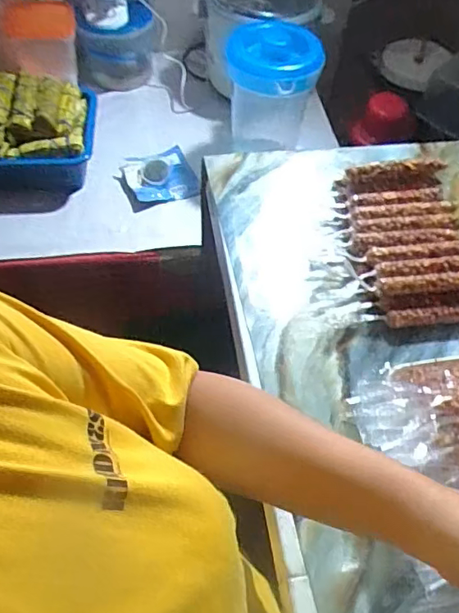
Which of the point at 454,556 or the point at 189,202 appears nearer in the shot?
the point at 454,556

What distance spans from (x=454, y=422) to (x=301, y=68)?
67.0cm

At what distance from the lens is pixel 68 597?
0.698ft

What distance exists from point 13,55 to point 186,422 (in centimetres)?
108.6

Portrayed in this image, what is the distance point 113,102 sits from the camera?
1162mm

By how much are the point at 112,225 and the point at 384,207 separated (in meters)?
0.499

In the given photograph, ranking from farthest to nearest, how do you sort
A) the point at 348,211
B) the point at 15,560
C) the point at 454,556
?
the point at 348,211, the point at 454,556, the point at 15,560

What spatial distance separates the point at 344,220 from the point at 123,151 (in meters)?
0.592

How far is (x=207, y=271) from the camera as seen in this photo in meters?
0.953

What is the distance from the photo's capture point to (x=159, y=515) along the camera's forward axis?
0.271 m

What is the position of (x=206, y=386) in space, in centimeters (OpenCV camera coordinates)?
(-1.7, 6.2, 40.2)

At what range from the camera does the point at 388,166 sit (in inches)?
28.84

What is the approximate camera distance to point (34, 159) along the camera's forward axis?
944 millimetres

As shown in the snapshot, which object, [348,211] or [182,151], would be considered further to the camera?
[182,151]

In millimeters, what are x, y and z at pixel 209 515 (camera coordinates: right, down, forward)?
(-12, 124, 305)

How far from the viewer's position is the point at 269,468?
350mm

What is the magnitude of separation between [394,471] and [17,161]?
2.845ft

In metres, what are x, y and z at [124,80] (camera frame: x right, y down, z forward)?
(-0.229, -0.493, 1.197)

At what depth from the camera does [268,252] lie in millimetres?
723

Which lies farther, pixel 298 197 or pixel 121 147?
pixel 121 147

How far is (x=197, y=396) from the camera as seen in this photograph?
39.2cm

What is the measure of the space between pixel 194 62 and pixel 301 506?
111.9cm

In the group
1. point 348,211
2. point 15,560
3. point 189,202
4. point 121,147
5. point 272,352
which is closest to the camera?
point 15,560
